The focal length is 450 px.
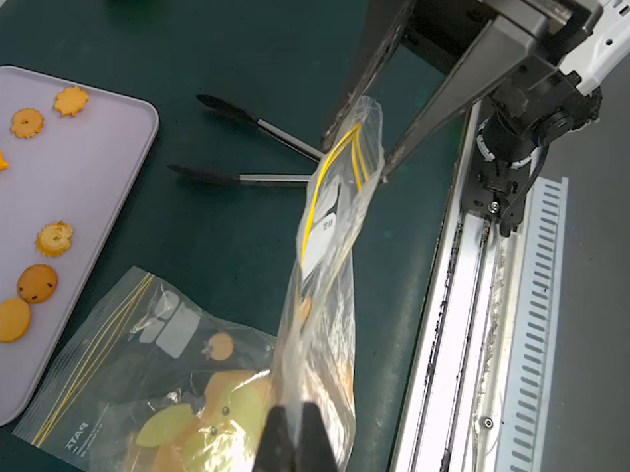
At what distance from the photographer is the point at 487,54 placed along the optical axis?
0.587 ft

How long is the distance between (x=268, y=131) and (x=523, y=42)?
1.339 ft

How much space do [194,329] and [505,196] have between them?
383 mm

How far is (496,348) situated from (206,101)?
0.437m

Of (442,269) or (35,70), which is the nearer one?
(442,269)

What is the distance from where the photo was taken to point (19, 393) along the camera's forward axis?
1.508 ft

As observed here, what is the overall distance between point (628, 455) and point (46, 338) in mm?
591

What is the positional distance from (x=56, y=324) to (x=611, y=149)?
2.262 ft

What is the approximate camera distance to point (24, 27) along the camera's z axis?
62.1 cm

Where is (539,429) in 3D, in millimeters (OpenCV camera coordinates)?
(217, 173, 472)

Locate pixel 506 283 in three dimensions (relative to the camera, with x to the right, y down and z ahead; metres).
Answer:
(0.211, 0.045, 0.519)

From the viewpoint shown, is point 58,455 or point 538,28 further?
point 58,455

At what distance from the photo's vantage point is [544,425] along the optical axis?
474 mm

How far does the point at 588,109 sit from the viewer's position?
0.450 m

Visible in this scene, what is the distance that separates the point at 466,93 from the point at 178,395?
0.402 m

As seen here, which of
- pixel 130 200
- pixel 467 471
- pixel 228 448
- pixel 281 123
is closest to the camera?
pixel 228 448

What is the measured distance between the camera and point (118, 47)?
0.611 meters

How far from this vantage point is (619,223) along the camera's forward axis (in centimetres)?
54.5

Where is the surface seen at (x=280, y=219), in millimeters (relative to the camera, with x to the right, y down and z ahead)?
(-43, -22, 533)

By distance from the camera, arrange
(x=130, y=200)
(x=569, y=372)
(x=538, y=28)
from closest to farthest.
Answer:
1. (x=538, y=28)
2. (x=569, y=372)
3. (x=130, y=200)

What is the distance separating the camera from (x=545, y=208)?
0.549 metres

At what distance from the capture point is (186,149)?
1.836 feet

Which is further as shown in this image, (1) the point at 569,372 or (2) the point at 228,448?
(1) the point at 569,372
